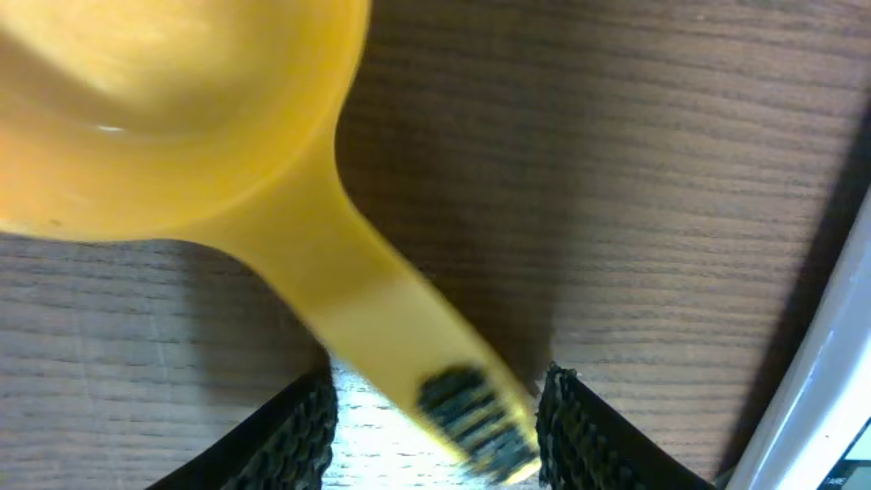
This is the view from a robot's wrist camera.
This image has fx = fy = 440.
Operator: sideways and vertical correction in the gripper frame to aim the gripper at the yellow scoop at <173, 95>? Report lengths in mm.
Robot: 43 mm to the left and 62 mm up
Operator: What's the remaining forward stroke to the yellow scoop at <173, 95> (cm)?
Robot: about 0.6 cm
